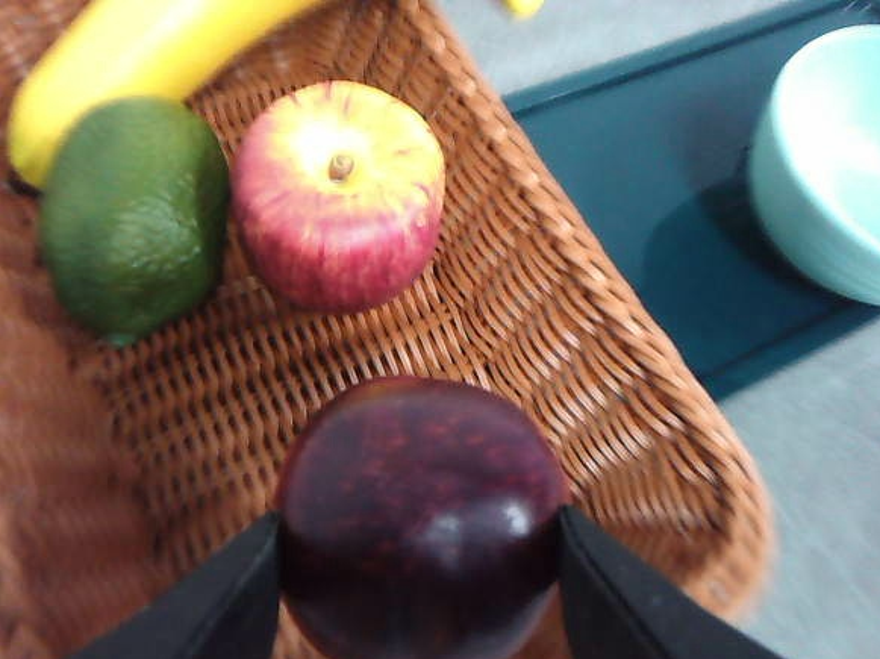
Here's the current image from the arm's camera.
- Does moving the plum leftward, as the camera sees it, eat into the gap between it and the green fruit at pixel column 132, row 212?
= yes
- Which side of the plum needs a block so the green fruit at pixel column 132, row 212 can't slide sideways into it, left or right, from the camera's view?
= left
- If detections are sorted by top-left-origin y in ascending order, which comes first, the banana or the plum?
= the banana
- Counting pixel columns from the left edge, does the banana come after the middle column?
= no
- When swapping the red-and-yellow apple and the banana, which object travels toward the left of the frame: the banana or the red-and-yellow apple?
= the red-and-yellow apple
- Suppose the red-and-yellow apple and the plum were aligned directly in front of the lens, one behind the other. Which would hide the other, the plum or the red-and-yellow apple?
= the plum
